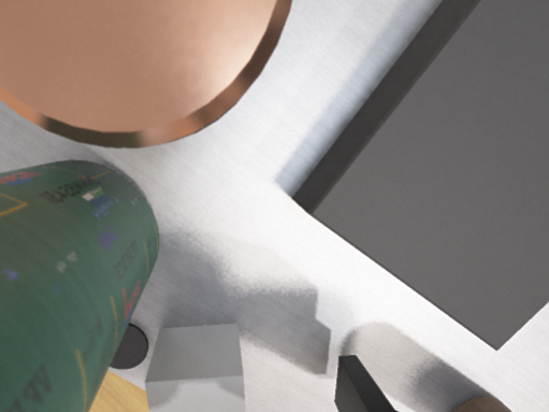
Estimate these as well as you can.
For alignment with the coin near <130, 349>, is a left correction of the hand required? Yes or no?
yes
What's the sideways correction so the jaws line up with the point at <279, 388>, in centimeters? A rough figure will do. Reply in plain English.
The lateral move that lines the hand up with the point at <279, 388> is 3 cm to the right.
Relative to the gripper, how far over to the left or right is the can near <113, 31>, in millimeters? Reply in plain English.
Measured sideways from the fingers, the position of the can near <113, 31> is 15 mm to the left.
